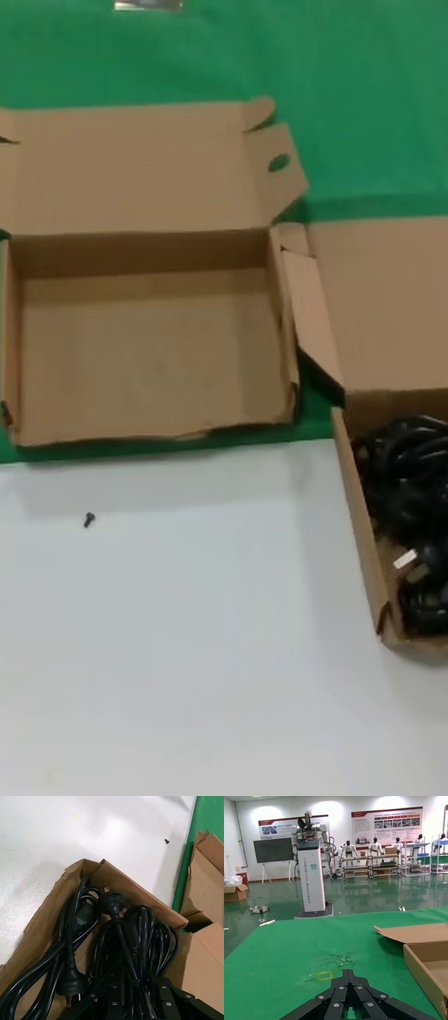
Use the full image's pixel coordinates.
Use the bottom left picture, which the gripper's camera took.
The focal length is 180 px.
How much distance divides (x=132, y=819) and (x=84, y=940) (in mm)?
278

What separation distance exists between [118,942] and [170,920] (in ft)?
0.345

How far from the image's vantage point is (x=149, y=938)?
0.230 meters

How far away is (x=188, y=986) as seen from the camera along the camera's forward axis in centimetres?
26.8

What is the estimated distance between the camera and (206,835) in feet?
1.399

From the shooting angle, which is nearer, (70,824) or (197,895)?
(70,824)

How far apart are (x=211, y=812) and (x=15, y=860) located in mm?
588

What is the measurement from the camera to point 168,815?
1.479 ft

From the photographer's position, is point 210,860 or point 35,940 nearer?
point 35,940

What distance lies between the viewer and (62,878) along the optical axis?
0.213 metres

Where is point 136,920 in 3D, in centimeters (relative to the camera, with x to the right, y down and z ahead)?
(3.2, 1.6, 23.4)

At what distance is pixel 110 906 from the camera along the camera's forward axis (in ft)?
0.745

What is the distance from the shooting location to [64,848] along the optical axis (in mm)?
292

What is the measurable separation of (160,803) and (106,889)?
320mm

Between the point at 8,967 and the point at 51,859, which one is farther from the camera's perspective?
the point at 51,859

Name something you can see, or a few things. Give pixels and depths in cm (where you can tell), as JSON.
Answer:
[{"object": "empty box", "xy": [217, 885], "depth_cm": 46.0}, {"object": "cords", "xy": [114, 950]}, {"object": "full box", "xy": [59, 908], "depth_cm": 23.3}]

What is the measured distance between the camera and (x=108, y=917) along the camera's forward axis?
0.281 m

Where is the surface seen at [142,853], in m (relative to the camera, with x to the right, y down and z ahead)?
(0.062, -0.110, 0.370)
